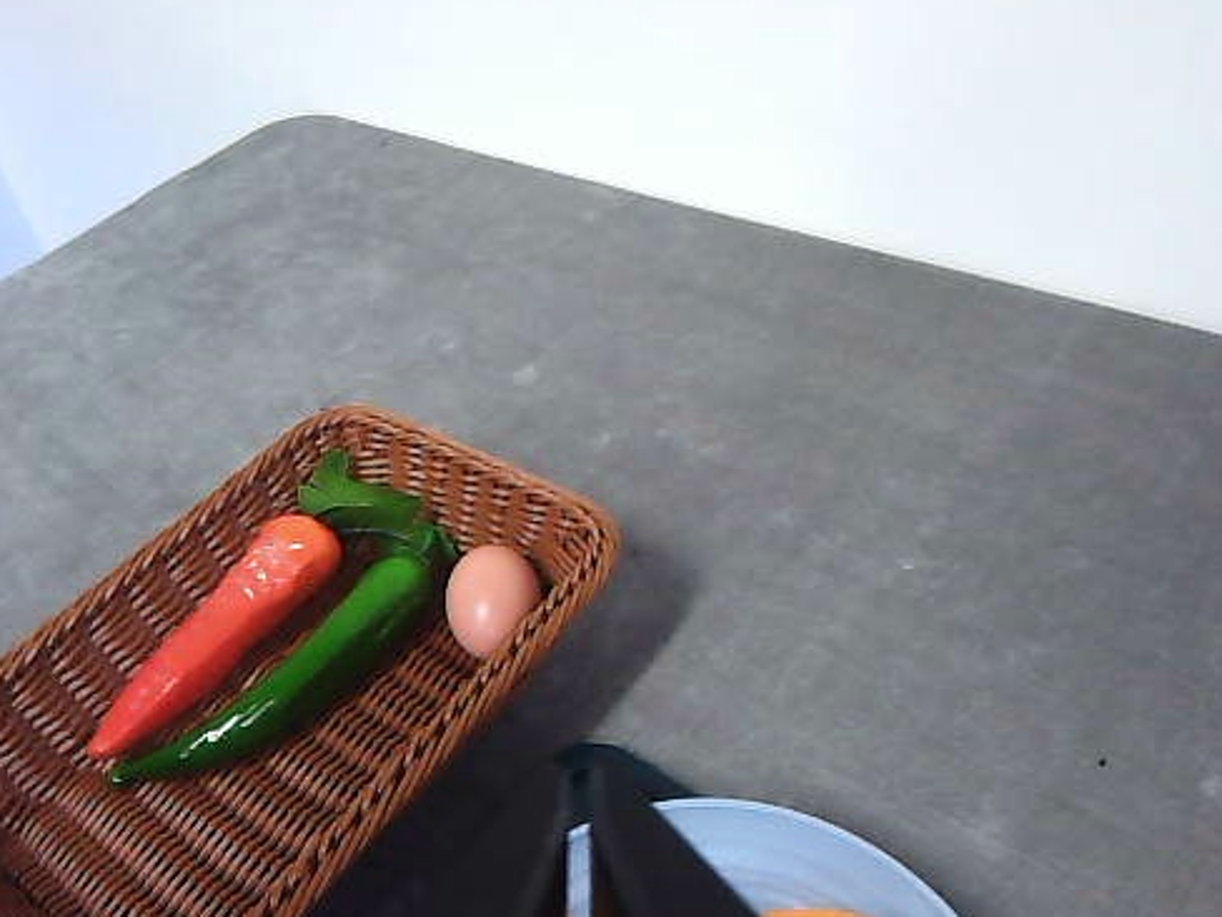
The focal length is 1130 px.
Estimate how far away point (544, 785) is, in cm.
11.1
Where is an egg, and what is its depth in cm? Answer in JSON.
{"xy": [492, 600], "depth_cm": 48.2}
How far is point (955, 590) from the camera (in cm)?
51.4
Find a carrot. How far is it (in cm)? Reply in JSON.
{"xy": [216, 637], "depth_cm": 50.1}
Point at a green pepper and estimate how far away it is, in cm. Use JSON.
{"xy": [306, 665], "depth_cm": 48.0}
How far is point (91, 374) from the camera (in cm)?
73.8
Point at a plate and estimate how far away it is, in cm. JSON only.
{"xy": [792, 858], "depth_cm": 41.3}
